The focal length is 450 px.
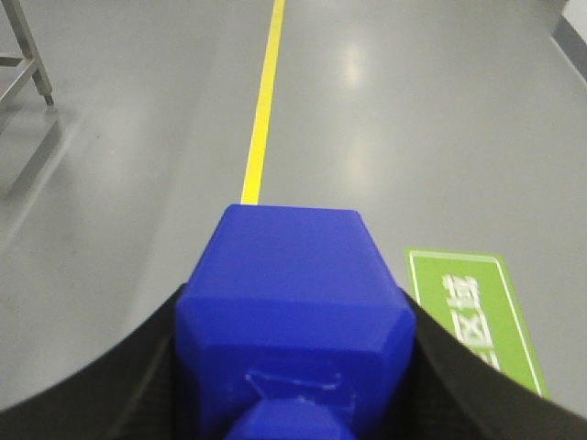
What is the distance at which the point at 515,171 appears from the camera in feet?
5.50

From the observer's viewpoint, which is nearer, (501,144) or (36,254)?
(36,254)

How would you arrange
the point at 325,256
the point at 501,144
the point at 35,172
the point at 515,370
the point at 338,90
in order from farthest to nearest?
the point at 338,90 → the point at 501,144 → the point at 35,172 → the point at 515,370 → the point at 325,256

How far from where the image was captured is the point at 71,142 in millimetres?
1620

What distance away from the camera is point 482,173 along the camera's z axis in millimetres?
1657

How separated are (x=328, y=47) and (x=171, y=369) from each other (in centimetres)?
229.2

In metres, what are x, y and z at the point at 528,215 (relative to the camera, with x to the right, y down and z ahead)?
(0.785, 0.041, 1.526)

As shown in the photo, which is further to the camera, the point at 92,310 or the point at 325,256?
the point at 92,310

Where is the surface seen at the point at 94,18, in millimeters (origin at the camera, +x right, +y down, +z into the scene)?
(-978, -913, 2257)

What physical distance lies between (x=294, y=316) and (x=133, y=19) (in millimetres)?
2509

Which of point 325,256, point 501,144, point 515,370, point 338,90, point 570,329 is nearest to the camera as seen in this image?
point 325,256

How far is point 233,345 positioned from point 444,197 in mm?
1568

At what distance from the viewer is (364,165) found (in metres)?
1.65

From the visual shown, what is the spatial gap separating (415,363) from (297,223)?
6.4 centimetres

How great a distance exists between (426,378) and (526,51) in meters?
2.66

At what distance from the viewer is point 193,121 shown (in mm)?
1753

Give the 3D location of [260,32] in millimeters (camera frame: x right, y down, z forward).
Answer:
(-162, -859, 2284)

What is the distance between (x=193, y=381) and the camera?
0.282 feet

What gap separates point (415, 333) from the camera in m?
0.09

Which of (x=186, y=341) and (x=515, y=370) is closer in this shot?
(x=186, y=341)

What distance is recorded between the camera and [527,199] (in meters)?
1.58

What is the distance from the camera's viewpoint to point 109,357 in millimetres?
87

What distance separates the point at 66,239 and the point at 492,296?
4.049 ft
